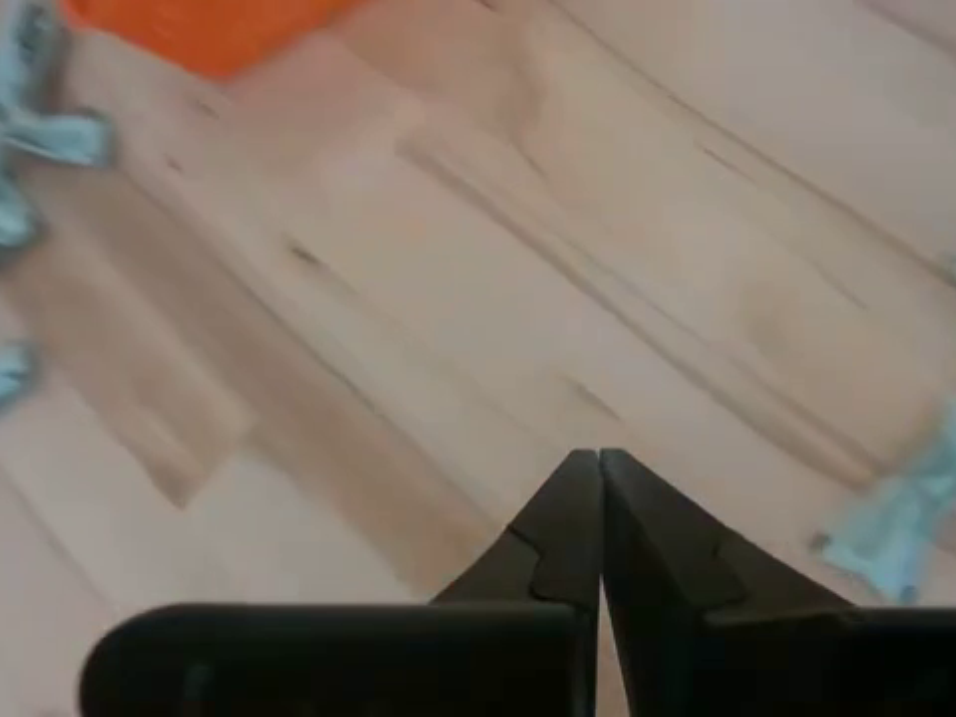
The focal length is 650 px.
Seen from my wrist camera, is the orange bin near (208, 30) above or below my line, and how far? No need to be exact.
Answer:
85 millimetres up
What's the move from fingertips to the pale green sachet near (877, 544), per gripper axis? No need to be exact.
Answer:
84 millimetres to the right, 54 millimetres down and 54 millimetres forward
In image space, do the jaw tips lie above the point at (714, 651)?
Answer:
Yes
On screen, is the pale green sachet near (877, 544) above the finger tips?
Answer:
No
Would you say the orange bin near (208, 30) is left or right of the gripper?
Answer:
Left
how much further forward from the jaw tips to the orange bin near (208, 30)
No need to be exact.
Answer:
Roughly 145 millimetres
